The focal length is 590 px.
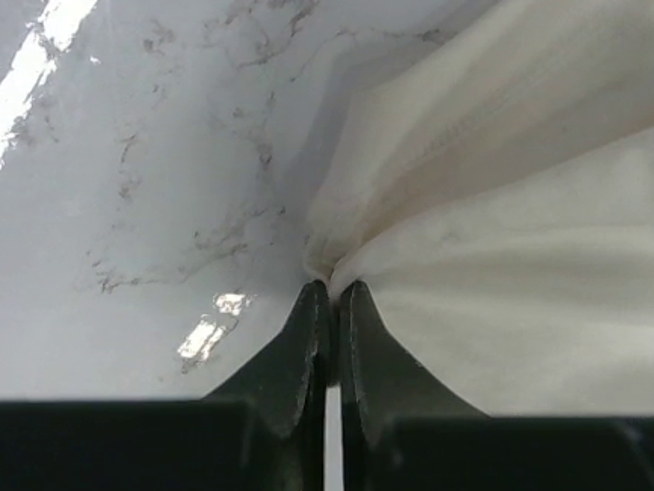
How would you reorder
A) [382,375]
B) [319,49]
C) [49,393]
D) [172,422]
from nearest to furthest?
1. [172,422]
2. [382,375]
3. [319,49]
4. [49,393]

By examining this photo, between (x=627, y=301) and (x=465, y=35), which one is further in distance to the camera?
(x=627, y=301)

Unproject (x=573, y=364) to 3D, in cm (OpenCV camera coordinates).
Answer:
(7.6, 3.7, 18.0)

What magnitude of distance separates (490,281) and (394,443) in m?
0.129

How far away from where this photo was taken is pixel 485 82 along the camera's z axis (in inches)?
5.45

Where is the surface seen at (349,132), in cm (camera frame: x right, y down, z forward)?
(0.5, -2.7, 13.9)

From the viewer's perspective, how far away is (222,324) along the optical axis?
0.155 m

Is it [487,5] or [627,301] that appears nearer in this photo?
[487,5]

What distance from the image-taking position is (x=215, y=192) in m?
0.140

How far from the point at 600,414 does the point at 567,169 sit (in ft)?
0.275

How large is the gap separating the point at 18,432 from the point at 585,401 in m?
0.187

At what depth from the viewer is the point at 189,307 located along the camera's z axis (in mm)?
151

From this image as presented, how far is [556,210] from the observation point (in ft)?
0.499

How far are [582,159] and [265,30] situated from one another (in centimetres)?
8.5

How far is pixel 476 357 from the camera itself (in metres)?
0.173

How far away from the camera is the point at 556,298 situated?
165mm

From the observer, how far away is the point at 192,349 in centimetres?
15.7

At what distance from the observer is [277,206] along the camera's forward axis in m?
0.144

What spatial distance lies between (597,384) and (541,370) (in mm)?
22

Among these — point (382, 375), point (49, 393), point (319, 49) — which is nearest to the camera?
point (382, 375)

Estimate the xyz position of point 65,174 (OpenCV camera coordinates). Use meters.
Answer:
(-0.058, -0.016, 0.131)
